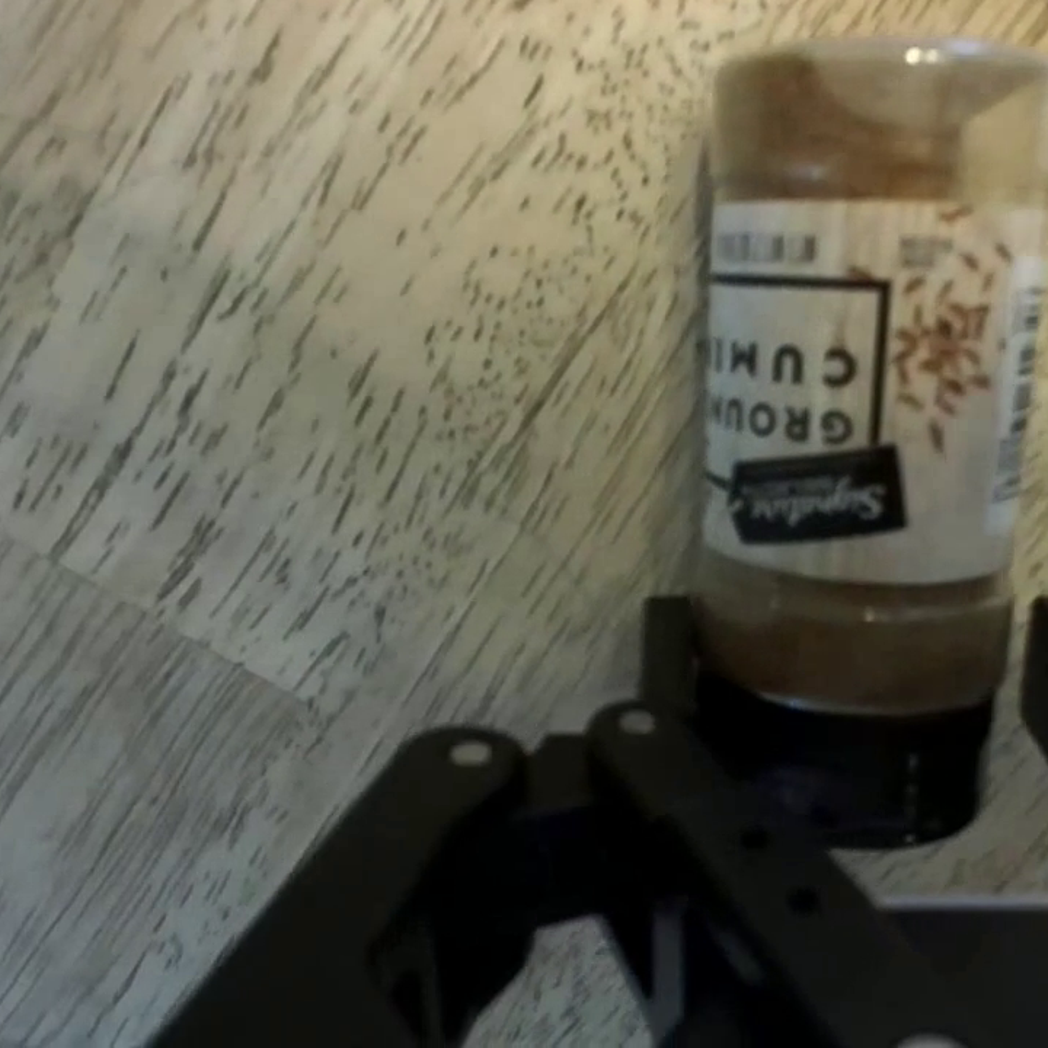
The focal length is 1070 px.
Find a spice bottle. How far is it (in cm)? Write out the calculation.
Location: (869, 380)
Endpoints: (705, 422), (1020, 456)
Span in pixels = √((1020 − 705)² + (456 − 422)²) = 317 px
Real span ≈ 4.2 cm
Depth = focal length × real span / span in pixels = 1070 × 4.2 / 317 = 14.2 cm
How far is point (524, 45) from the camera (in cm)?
15.4
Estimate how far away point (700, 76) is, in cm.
15.8
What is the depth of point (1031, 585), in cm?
18.6
